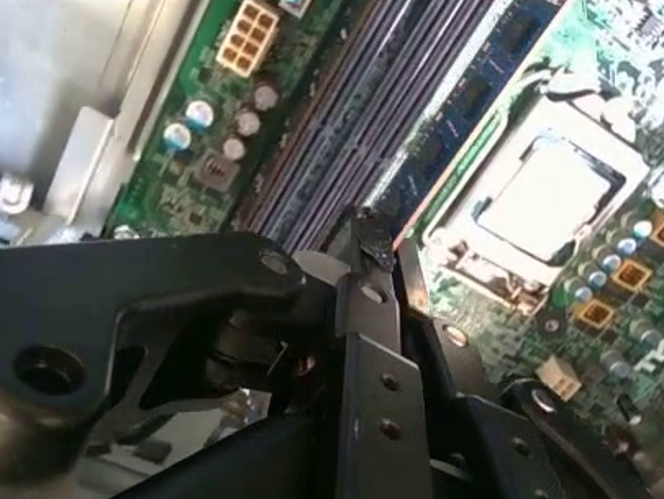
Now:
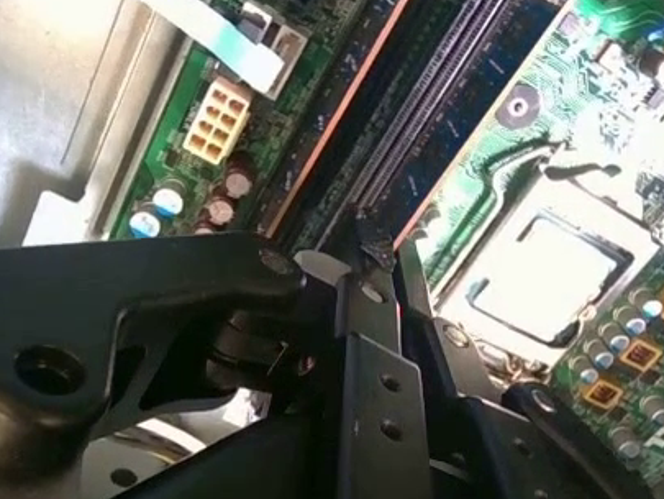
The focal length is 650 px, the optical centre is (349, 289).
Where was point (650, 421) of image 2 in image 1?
[639, 343]
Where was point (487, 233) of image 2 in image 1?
[492, 153]
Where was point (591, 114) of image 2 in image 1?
[588, 40]
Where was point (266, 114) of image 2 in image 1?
[291, 34]
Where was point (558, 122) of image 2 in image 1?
[558, 47]
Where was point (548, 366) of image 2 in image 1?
[545, 286]
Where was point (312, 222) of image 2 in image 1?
[330, 140]
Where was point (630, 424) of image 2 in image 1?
[621, 347]
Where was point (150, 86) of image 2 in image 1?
[183, 8]
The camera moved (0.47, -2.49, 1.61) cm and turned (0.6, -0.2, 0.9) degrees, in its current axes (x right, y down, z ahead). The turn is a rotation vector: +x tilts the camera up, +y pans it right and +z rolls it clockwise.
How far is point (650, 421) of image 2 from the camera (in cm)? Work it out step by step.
Match in image 1: (639, 343)
Lens distortion: small
Corrected for the turn = (639, 343) rotated by (-0.6, 0.2, -0.9) degrees = (643, 345)
Parallax in y = 345 - 421 = -76 px
Pixels from centre = 345 - 289 = 56 px
Depth = (focal length * move down - pixels from centre * move ahead) / parallax = (650 * (-2.49) - 56 * 1.61) / (-76) = (-1618.5 - 90.16) / (-76) = -1708.66 / (-76) = 22.5 cm
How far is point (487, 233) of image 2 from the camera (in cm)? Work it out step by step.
Match in image 1: (492, 153)
Lens distortion: small
Corrected for the turn = (492, 153) rotated by (-0.6, 0.2, -0.9) degrees = (492, 158)
Parallax in y = 158 - 233 = -75 px
Pixels from centre = 158 - 289 = -131 px
Depth = (focal length * move down - pixels from centre * move ahead) / parallax = (650 * (-2.49) - (-131) * 1.61) / (-75) = (-1618.5 - (-210.91)) / (-75) = -1407.59 / (-75) = 18.8 cm
